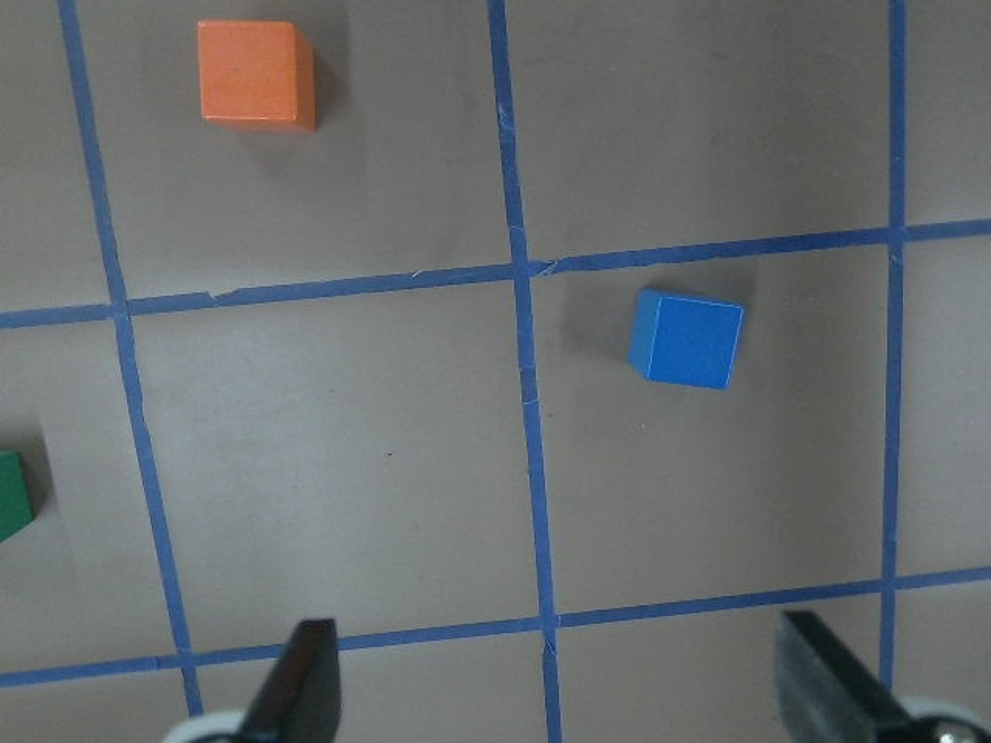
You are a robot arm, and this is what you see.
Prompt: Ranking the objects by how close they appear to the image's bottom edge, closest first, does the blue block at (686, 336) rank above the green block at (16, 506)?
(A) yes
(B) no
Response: B

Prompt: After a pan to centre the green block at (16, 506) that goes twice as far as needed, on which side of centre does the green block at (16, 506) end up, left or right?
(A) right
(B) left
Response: A

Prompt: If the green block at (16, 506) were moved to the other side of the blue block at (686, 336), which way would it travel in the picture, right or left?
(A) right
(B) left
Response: A

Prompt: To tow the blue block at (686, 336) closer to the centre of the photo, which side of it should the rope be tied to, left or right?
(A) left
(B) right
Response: A

